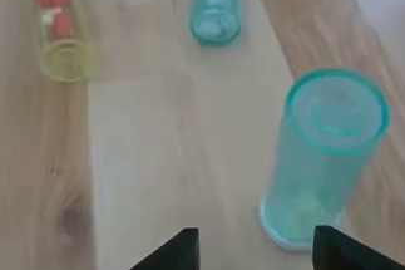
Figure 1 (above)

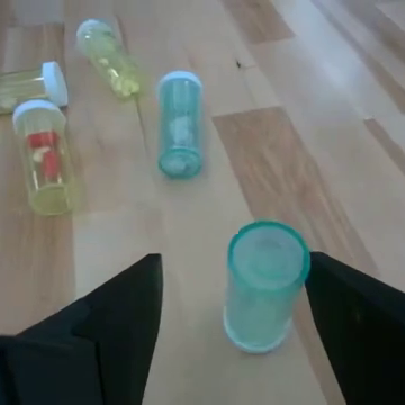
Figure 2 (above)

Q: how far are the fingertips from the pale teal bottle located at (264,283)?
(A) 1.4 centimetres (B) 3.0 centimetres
A
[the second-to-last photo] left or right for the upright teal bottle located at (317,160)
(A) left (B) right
B
